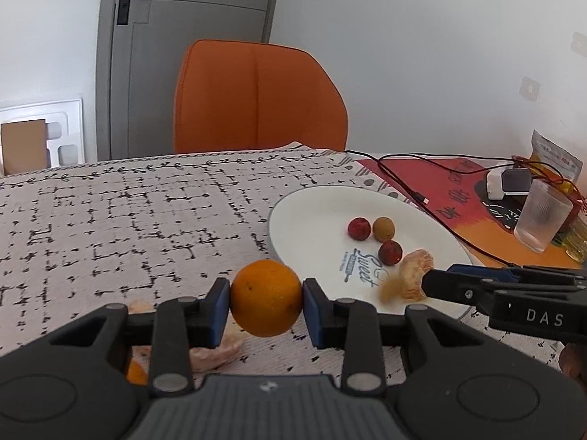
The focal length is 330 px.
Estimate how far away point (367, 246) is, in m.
0.338
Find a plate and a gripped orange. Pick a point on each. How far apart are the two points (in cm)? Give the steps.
Plate: pixel (309, 222), depth ≈ 33.5 cm
Gripped orange: pixel (267, 298), depth ≈ 13.6 cm
Difference across the image ≈ 4.8 cm
Depth difference = 33.5 - 13.6 = 19.9 cm
Straight-line distance = √(difference across the image² + depth difference²) = √(4.8² + 19.9²) = 20.5 cm
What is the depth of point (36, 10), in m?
1.001
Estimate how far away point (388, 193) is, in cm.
45.0
